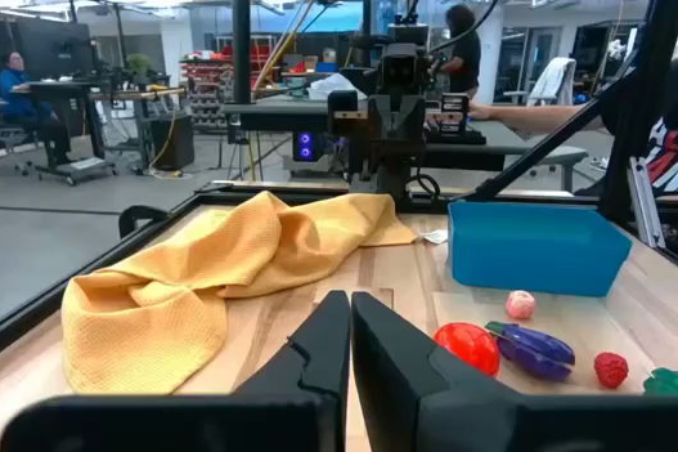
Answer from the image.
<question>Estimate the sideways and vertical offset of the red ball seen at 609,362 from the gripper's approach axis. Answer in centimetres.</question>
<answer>Right by 22.9 cm, then down by 15.4 cm.</answer>
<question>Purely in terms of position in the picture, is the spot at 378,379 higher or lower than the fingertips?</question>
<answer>Lower.</answer>
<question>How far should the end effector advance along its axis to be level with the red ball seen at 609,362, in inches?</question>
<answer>About 7.2 in.</answer>
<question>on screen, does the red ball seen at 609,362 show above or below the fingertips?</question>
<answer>Below.</answer>
